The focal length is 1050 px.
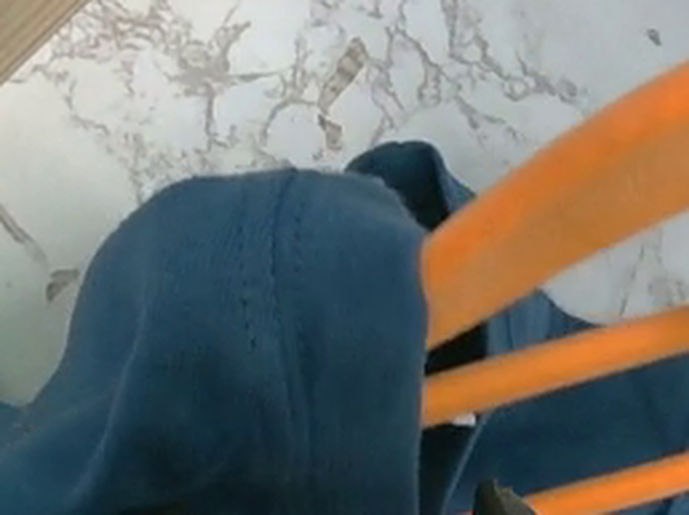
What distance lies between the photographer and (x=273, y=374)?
123 mm

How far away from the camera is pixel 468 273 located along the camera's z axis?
0.371ft

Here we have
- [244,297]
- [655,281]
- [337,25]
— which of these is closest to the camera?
[244,297]

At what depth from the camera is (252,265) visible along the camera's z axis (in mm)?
120

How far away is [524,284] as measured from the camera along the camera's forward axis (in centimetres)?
11.5

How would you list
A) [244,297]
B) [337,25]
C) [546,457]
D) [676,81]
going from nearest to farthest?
[676,81]
[244,297]
[546,457]
[337,25]

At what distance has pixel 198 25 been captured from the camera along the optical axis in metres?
0.392

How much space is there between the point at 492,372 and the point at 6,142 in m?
0.304

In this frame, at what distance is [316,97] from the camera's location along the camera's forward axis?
380 mm

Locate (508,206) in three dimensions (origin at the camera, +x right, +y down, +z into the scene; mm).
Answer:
(17, -5, 108)

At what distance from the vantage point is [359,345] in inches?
4.72

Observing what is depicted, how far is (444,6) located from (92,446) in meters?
0.277

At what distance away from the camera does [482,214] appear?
0.111 metres

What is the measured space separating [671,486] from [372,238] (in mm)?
109

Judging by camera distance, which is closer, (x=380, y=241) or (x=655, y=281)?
(x=380, y=241)

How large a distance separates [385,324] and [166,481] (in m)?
0.037

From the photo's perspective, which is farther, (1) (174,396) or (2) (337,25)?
(2) (337,25)

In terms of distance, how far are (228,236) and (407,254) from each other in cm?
2.1

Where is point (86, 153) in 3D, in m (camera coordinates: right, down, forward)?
(-0.095, -0.038, 0.393)

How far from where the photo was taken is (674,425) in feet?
1.033

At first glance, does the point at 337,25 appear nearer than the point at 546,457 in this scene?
No

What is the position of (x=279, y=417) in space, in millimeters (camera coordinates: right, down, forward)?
(-8, 19, 125)

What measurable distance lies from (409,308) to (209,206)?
0.087 feet
